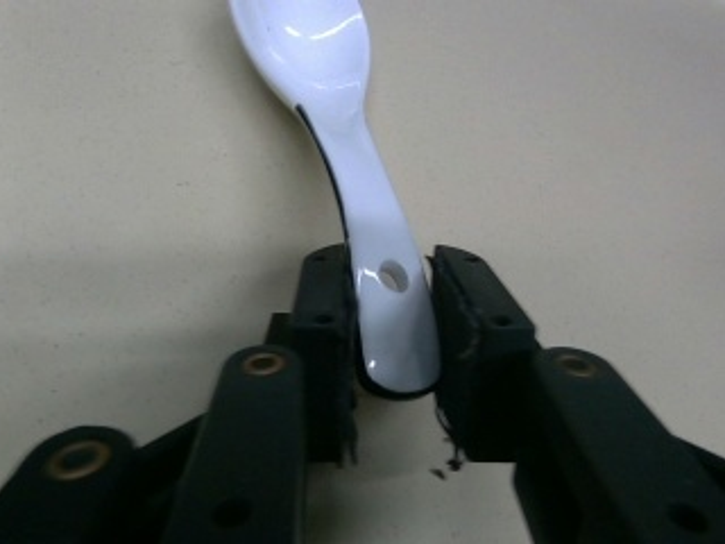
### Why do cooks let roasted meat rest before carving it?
Resting helps the meat hold on to its juices when it is cut.

### Give me the depth of the glossy white ceramic soup spoon at 363,171.
10.3 centimeters.

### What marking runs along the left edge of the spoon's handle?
A thin black line

### please estimate depth for the point at 617,146
18.4 centimeters.

### Which has more distance from the camera: the point at 372,109 or the point at 340,493?
The point at 372,109.

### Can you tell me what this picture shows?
A black robotic gripper is holding a shiny white spoon with a black underside by its handle, above a plain pale surface.

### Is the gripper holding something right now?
Yes, it has a spoon's handle between its jaws.

